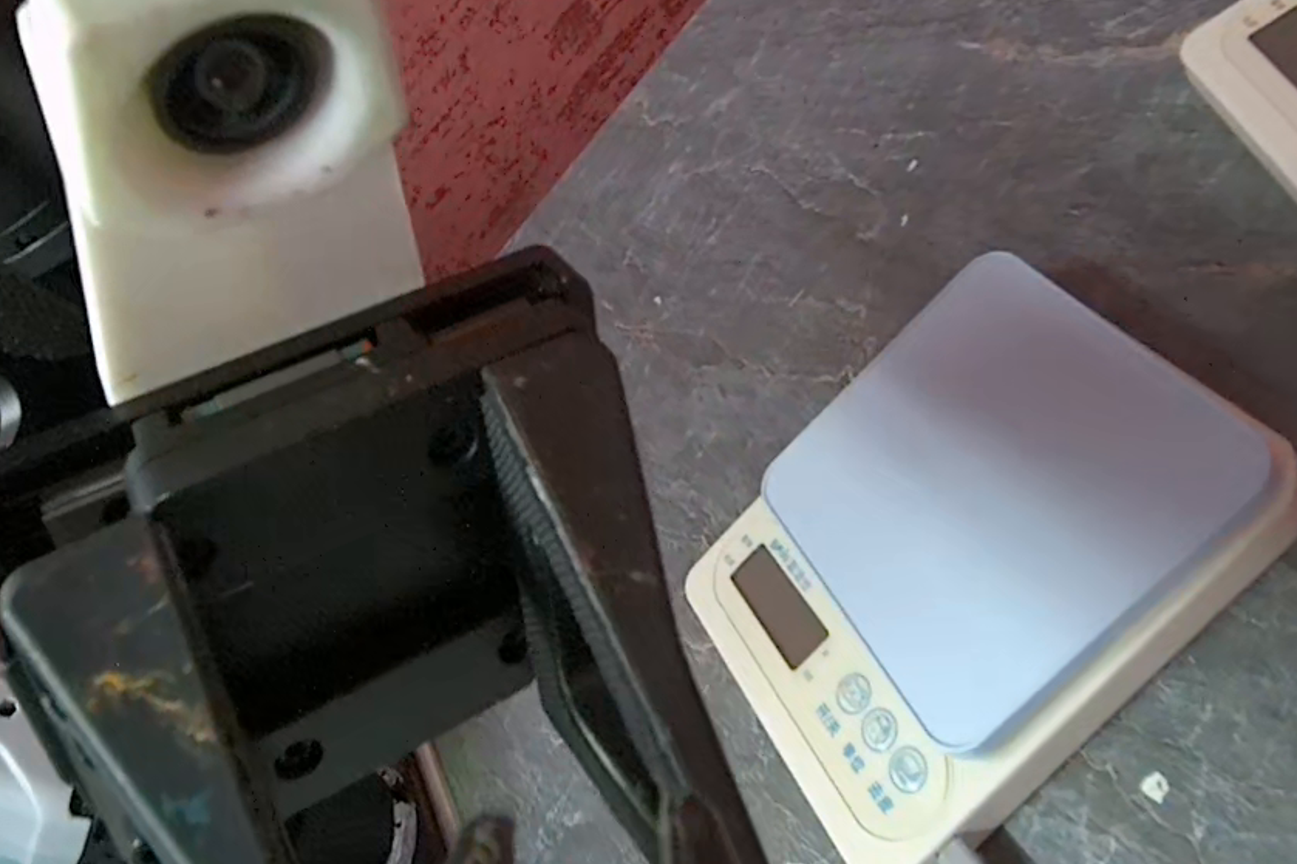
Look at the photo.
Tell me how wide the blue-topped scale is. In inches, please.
6.8

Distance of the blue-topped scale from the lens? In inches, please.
12.9

